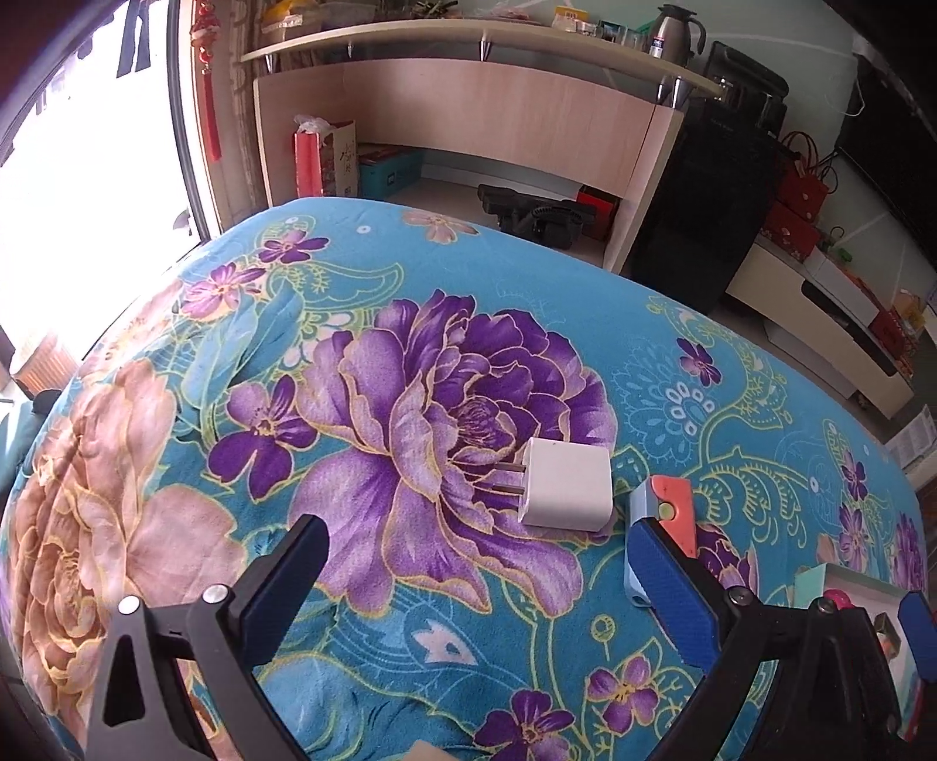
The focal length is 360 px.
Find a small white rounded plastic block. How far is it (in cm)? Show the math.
Pixel: (567, 479)
Edges: (563, 529), (571, 443)
Size in pixels = √((571 − 563)² + (529 − 443)²) = 86 px
Actual size ≈ 4.3 cm
Depth = focal length × actual size / size in pixels = 360 × 4.3 / 86 = 18.0 cm
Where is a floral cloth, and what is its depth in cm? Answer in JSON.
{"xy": [349, 363], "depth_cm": 21.1}
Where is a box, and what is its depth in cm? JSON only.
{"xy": [327, 160], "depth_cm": 91.2}
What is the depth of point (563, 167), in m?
1.045
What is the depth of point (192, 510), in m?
0.142
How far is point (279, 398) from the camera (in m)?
0.189
